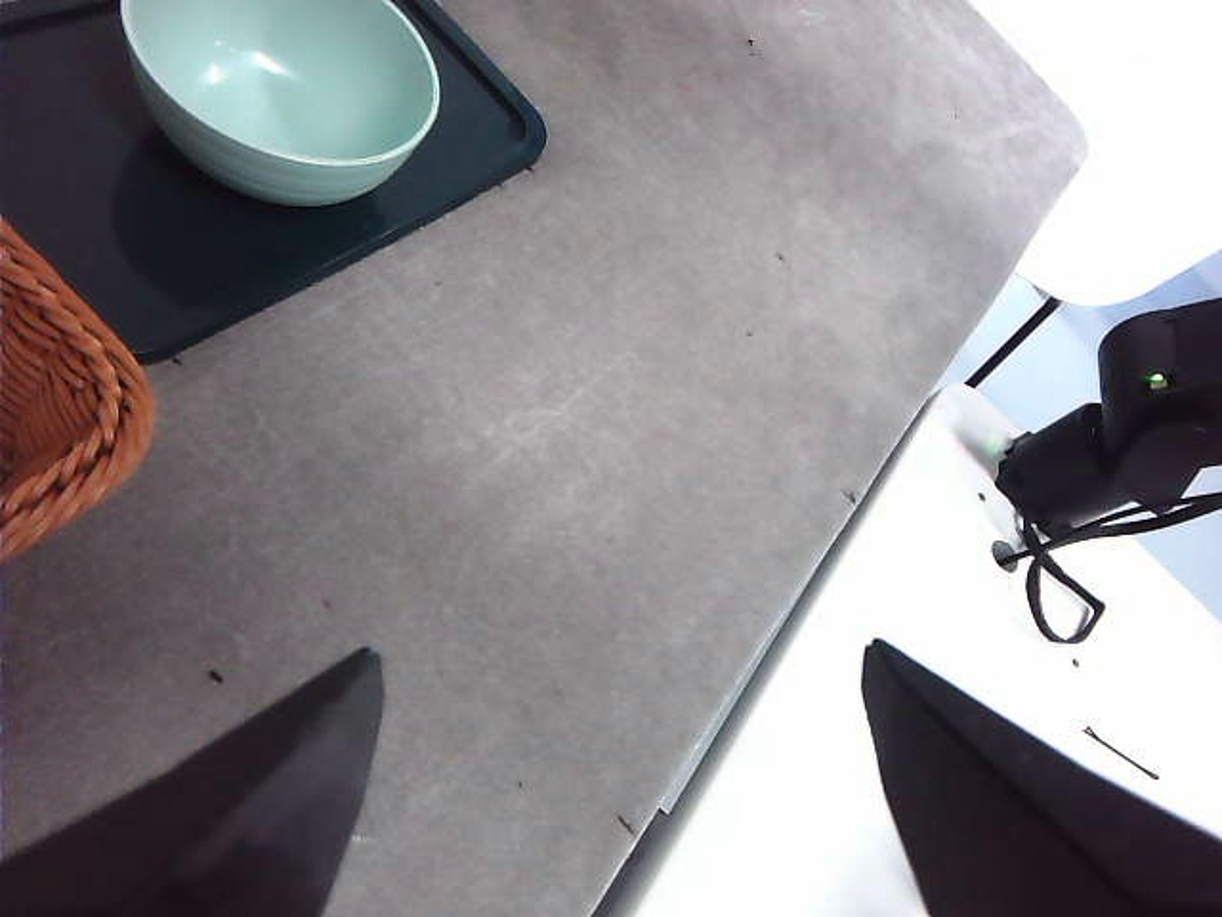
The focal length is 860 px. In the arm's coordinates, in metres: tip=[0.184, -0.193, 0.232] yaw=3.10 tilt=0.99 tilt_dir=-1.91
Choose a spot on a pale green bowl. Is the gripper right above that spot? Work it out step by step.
Pale green bowl: at (283, 90)
Going straight down, the gripper lands at: (372, 872)
Error right in the image ≈ -0.095 m
Error up in the image ≈ 0.325 m
Image right, in the arm's axes = (cos(yaw), sin(yaw)) = (cos(3.10), sin(3.10)) = (-0.999, 0.042)
Image up, in the arm's axes = (-sin(yaw), cos(yaw)) = (-0.042, -0.999)
Move = error right · image right + error up · image up = -0.095 · (-0.999, 0.042) + 0.325 · (-0.042, -0.999) = (0.081, -0.329) m
Goal = tip + move = (0.184, -0.193) + (0.081, -0.329) = (0.265, -0.522) m
Length of the move = √(0.081² + (-0.329)²) = 0.339 m
Lined up (within 0.02 m)? 0.339 ≥ 0.02, so no
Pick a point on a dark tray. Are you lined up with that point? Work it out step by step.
Dark tray: at (172, 249)
Going straight down, the gripper lands at: (372, 872)
Error right in the image ≈ -0.115 m
Error up in the image ≈ 0.219 m
Image right, in the arm's axes = (cos(yaw), sin(yaw)) = (cos(3.10), sin(3.10)) = (-0.999, 0.042)
Image up, in the arm's axes = (-sin(yaw), cos(yaw)) = (-0.042, -0.999)
Move = error right · image right + error up · image up = -0.115 · (-0.999, 0.042) + 0.219 · (-0.042, -0.999) = (0.106, -0.224) m
Goal = tip + move = (0.184, -0.193) + (0.106, -0.224) = (0.290, -0.417) m
Length of the move = √(0.106² + (-0.224)²) = 0.248 m
Lined up (within 0.02 m)? 0.248 ≥ 0.02, so no
